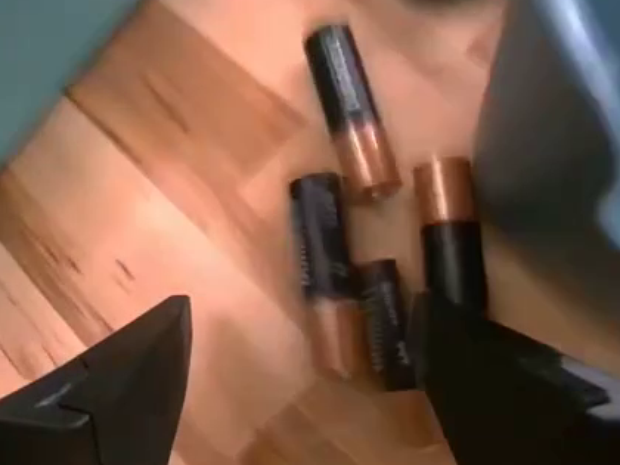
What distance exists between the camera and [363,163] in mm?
118

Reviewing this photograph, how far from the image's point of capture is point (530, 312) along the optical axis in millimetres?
119

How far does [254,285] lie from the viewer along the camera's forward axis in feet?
0.406

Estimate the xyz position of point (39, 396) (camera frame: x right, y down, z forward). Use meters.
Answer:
(-0.034, 0.021, 0.057)

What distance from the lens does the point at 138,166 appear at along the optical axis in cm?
13.3

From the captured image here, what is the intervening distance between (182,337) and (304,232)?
41 mm

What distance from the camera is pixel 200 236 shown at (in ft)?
0.417

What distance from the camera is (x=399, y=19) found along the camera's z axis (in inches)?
5.57

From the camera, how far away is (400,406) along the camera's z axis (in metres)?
0.115

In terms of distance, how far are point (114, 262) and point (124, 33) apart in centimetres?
7.3

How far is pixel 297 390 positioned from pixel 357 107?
71 millimetres

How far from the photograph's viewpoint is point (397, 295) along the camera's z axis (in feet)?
0.378

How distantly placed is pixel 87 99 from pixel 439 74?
103 mm

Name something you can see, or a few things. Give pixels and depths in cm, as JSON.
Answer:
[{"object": "counter", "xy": [121, 232], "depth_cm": 12.8}]

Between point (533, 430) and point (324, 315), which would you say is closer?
point (533, 430)

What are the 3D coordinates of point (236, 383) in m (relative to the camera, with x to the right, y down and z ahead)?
(-0.018, 0.038, 0.118)

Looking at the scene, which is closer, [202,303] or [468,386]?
[468,386]
